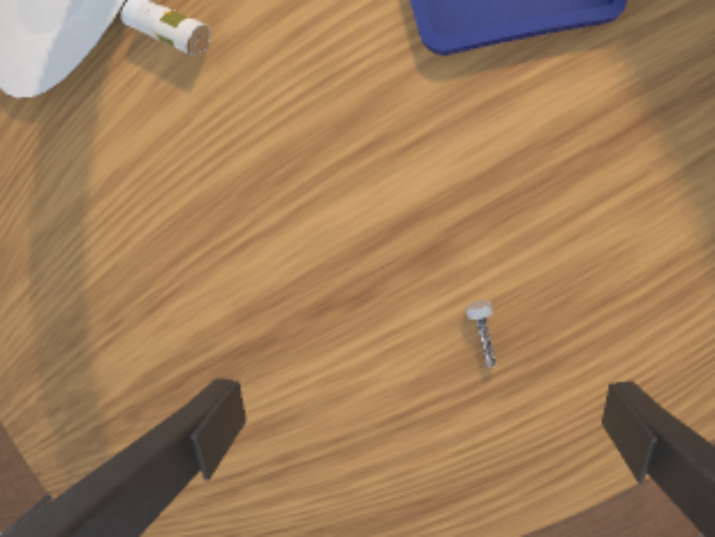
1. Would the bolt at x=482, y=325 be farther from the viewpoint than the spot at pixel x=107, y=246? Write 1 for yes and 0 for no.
0
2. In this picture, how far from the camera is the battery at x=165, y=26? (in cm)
22.3 centimetres
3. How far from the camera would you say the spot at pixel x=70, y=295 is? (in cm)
32.0 centimetres
